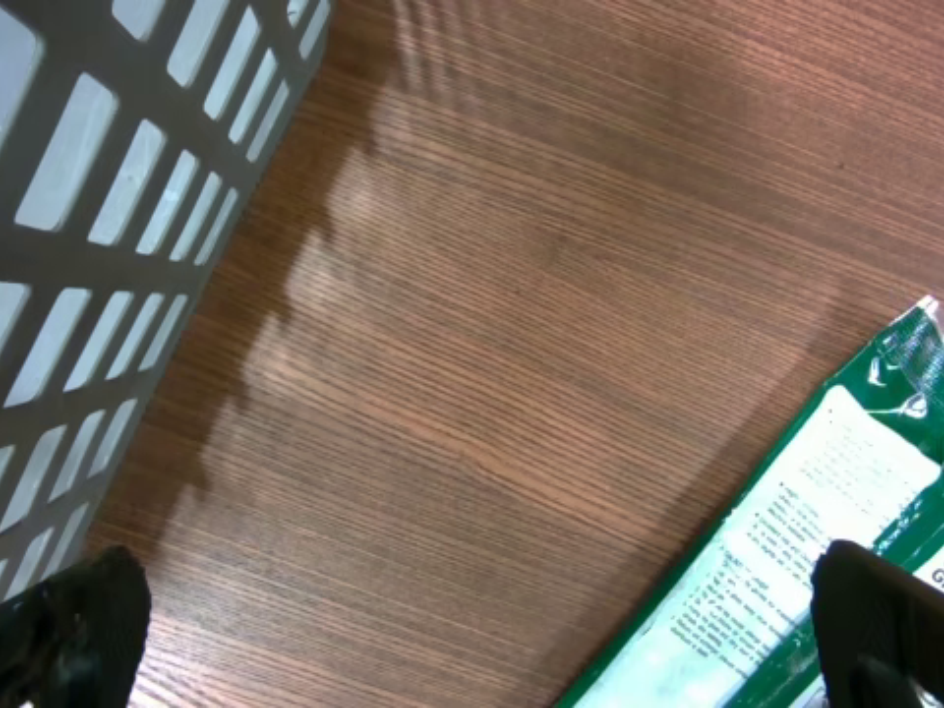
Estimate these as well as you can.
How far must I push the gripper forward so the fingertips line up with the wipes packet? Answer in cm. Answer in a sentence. The axial distance from the jaws to the wipes packet is 13.2 cm.
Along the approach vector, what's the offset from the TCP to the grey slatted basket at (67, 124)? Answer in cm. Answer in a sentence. Along the gripper's pointing direction, the grey slatted basket lies ahead of the fingertips by 3.6 cm.
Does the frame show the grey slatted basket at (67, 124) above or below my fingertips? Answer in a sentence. The grey slatted basket at (67, 124) appears above the fingertips in the frame.
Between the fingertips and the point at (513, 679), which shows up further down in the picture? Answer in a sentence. The point at (513, 679) is further down in the picture.
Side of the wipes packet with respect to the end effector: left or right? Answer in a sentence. Measured against the claw, the wipes packet lies right.
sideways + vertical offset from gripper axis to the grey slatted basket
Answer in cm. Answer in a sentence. Aiming the tool tip at the grey slatted basket without moving forward requires 6.5 cm to the left and 6.1 cm up.
